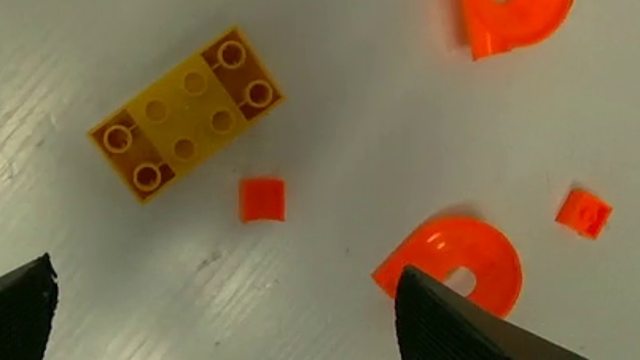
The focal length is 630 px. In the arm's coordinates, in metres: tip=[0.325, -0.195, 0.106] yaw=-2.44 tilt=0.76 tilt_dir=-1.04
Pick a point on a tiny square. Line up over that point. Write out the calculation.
Tiny square: at (260, 201)
Where the gripper would land: (193, 216)
Offset right in the picture ≈ 0.026 m
Offset up in the picture ≈ 0.006 m
Picture right, in the arm's axes = (cos(yaw), sin(yaw)) = (cos(-2.44), sin(-2.44)) = (-0.764, -0.645)
Picture up, in the arm's axes = (-sin(yaw), cos(yaw)) = (0.645, -0.764)
Move = offset right × picture right + offset up × picture up = 0.026 × (-0.764, -0.645) + 0.006 × (0.645, -0.764) = (-0.016, -0.021) m
Target = tip + move = (0.325, -0.195) + (-0.016, -0.021) = (0.309, -0.216) m
Distance to move = √((-0.016)² + (-0.021)²) = 0.026 m
Lined up already (within 0.02 m)? 0.026 ≥ 0.02, so no
